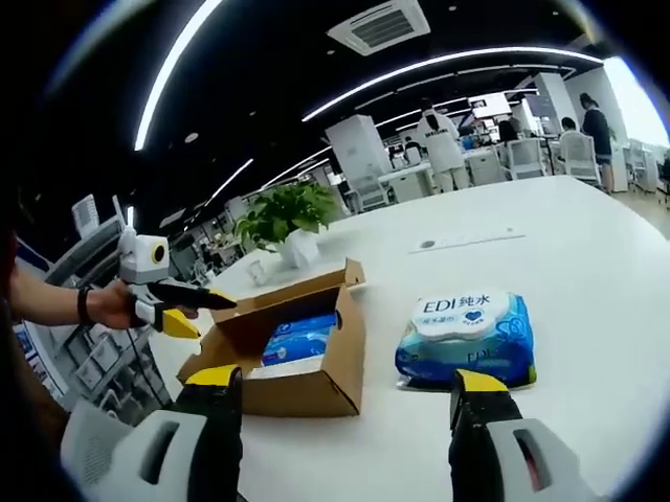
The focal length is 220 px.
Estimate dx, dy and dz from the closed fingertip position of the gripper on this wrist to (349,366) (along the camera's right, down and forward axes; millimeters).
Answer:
(-8, 51, 100)

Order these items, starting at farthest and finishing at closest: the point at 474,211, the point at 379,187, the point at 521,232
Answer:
1. the point at 379,187
2. the point at 474,211
3. the point at 521,232

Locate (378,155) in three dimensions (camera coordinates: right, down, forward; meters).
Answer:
(0.801, -2.842, 4.941)

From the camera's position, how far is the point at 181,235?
489.0cm

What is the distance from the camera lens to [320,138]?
5.117 meters

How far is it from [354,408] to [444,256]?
0.358 metres

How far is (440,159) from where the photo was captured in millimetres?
2280

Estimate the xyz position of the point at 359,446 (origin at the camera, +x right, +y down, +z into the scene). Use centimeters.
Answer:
(1.4, 17.9, 17.2)

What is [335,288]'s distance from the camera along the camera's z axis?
0.314 metres

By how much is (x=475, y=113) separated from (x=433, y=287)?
11.025 ft

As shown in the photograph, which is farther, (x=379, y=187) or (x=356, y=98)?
(x=356, y=98)

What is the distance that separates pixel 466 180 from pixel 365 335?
2.788 m

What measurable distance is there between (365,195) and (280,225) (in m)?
2.961

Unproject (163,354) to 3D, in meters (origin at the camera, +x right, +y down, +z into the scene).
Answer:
(-0.712, 0.330, 0.599)

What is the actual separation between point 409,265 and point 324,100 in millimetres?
4349

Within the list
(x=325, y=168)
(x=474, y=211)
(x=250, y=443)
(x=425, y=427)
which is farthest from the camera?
(x=325, y=168)

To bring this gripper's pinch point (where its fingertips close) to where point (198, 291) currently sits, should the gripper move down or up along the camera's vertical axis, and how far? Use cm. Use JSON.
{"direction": "up", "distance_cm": 2.4}

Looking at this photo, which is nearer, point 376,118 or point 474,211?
point 474,211

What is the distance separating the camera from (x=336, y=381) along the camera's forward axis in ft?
0.613

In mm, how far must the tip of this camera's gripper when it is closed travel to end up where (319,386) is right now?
87

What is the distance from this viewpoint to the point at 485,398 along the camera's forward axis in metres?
0.062

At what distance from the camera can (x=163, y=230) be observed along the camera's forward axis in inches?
175.14

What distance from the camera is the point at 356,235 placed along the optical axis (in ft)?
2.832

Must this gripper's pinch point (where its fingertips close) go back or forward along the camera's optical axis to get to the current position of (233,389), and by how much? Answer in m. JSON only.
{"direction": "back", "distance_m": 0.046}

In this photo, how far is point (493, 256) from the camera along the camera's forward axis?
358 millimetres

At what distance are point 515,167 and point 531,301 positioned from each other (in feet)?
8.612
